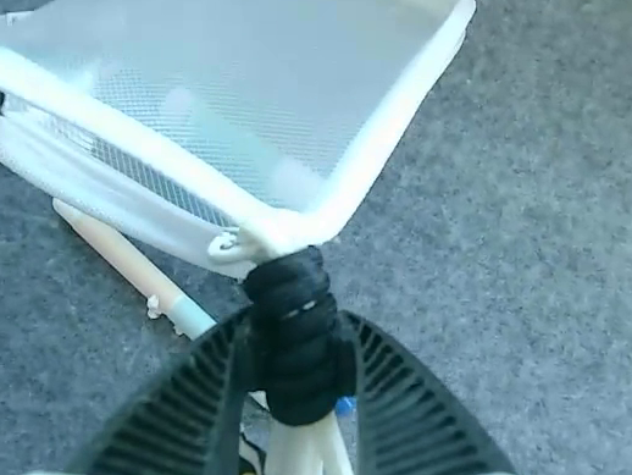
How far is it from point 467,40 over to point 498,103? In meters, please. Answer in JSON.

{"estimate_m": 0.038}

Please verify whether the lens is less than 0.46 metres from point 472,259. Answer in JSON.

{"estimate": true}

Camera distance of point 467,40? In meters, please. Answer in JSON.

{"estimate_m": 0.286}

